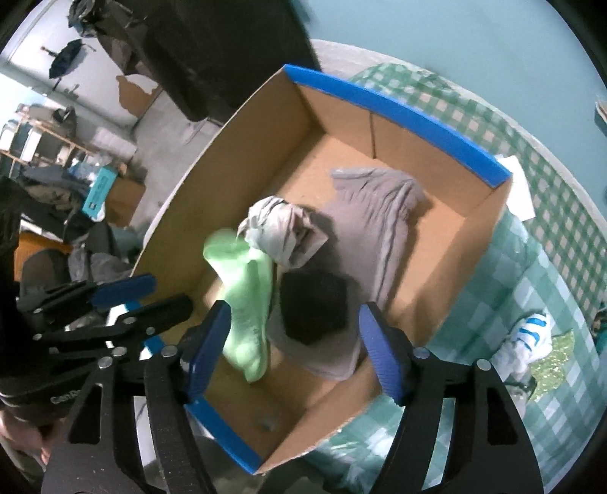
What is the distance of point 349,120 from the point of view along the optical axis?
20.8cm

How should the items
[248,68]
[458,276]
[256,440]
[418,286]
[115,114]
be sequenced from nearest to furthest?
[458,276] < [256,440] < [418,286] < [248,68] < [115,114]

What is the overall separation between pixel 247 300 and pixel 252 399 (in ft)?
0.377

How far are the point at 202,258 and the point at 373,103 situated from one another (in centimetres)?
25.6

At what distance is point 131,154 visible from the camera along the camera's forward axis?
1.715 metres

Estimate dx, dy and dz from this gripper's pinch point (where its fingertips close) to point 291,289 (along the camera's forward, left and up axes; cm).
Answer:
(8.9, 0.4, -0.4)

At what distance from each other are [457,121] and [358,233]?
0.670m

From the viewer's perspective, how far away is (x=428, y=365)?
0.213ft

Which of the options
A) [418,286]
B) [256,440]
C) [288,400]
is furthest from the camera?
[288,400]

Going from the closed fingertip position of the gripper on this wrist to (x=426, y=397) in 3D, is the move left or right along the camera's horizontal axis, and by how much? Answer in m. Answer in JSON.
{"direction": "right", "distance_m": 0.039}

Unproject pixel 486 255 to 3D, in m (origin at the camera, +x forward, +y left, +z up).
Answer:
(0.189, -0.208, -0.010)

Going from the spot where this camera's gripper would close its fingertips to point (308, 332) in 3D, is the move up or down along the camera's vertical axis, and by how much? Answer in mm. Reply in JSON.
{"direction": "down", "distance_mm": 46}

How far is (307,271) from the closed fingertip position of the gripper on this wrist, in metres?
0.078

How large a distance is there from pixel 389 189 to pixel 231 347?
226 mm

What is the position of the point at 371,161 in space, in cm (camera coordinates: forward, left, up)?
(25.0, -9.0, 9.8)

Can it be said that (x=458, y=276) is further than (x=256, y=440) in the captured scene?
No

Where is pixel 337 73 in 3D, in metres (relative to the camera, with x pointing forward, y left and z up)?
(0.838, -0.197, 0.775)

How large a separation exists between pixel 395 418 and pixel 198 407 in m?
0.205

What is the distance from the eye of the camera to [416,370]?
6.7 centimetres

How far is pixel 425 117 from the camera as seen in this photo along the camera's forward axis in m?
0.128

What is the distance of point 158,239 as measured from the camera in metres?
0.208

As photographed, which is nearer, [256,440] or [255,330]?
[256,440]

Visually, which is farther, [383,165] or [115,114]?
[115,114]

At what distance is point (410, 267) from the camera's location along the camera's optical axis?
0.713ft

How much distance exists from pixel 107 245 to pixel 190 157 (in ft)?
2.651

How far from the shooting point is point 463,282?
4.28 inches

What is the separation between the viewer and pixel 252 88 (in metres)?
0.713
